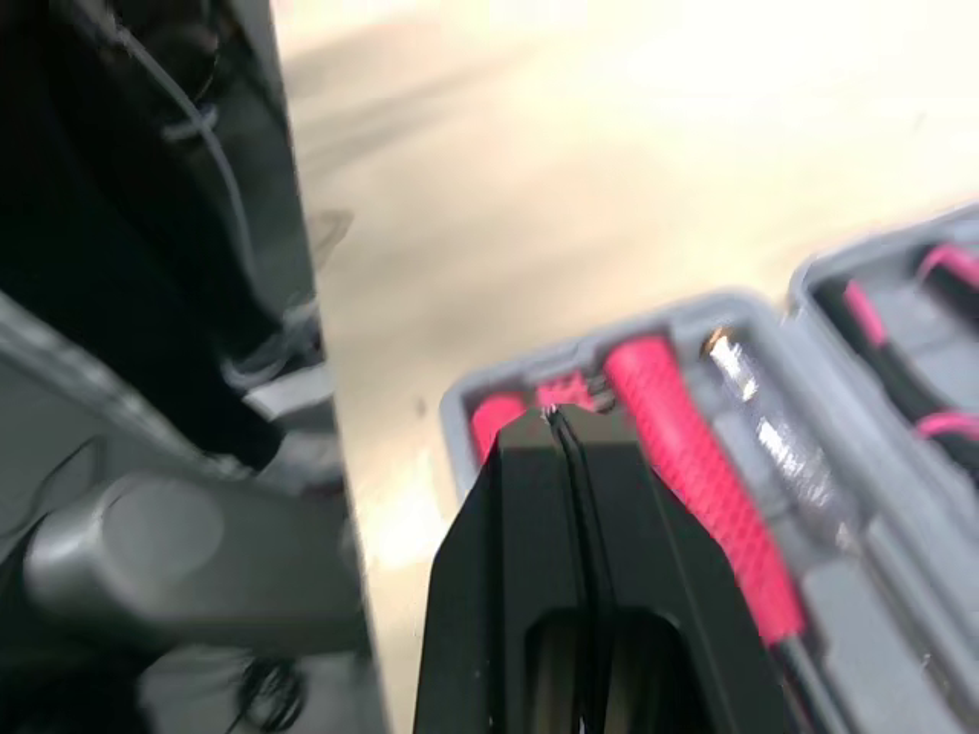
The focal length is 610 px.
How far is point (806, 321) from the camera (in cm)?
20.6
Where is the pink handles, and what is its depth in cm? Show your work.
Position in the image: (689, 444)
Opposite edges: (627, 344), (785, 634)
Span in the image = sqrt((785 - 627)**2 + (634 - 344)**2) = 330 px
True span ~ 9.9 cm
Distance = focal length * true span / span in the image = 610 * 9.9 / 330 = 18.3 cm
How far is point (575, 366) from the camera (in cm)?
21.6
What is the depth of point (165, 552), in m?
0.299
